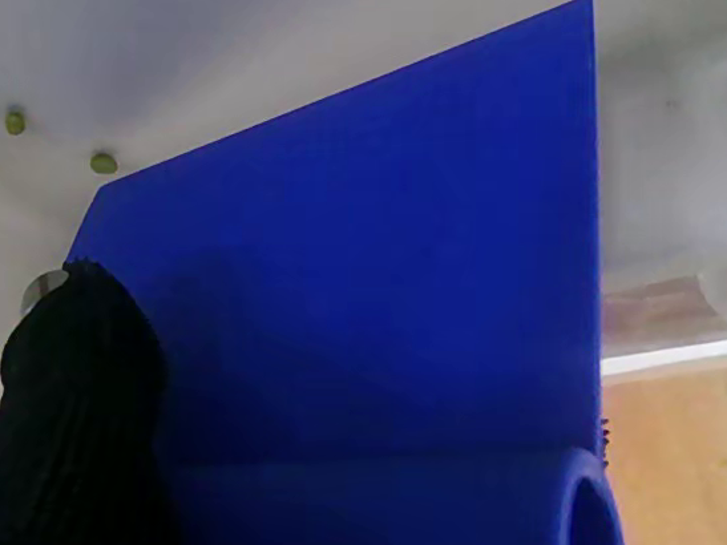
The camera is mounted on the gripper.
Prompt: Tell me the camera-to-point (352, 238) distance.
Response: Approximately 0.120 metres

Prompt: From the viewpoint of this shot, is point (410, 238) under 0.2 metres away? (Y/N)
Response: Y

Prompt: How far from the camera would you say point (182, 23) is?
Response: Approximately 0.147 metres

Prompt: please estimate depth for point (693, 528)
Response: Approximately 0.321 metres

